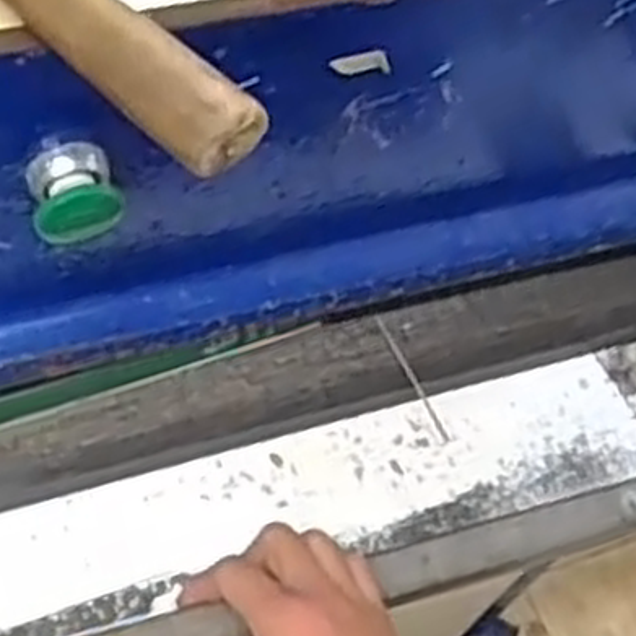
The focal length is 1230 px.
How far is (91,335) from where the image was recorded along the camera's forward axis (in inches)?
23.92

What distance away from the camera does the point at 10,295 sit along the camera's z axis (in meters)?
0.57

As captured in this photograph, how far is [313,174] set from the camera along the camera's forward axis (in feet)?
1.90

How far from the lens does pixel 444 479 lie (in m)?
0.70

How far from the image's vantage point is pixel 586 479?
0.72 m

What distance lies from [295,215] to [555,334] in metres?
0.21

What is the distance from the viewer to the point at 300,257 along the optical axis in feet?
2.10

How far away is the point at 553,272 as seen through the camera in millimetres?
735

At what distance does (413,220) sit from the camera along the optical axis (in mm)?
661

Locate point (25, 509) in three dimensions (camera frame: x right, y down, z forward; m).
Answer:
(-0.155, 0.101, 0.644)

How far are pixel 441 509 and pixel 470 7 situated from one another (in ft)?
0.96

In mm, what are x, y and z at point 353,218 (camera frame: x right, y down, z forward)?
(18, -52, 645)

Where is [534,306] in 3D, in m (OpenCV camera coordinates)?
(0.125, -0.007, 0.733)

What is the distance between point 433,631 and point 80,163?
1.25 meters

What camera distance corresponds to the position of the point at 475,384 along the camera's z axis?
0.72 meters

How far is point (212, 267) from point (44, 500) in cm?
15.4
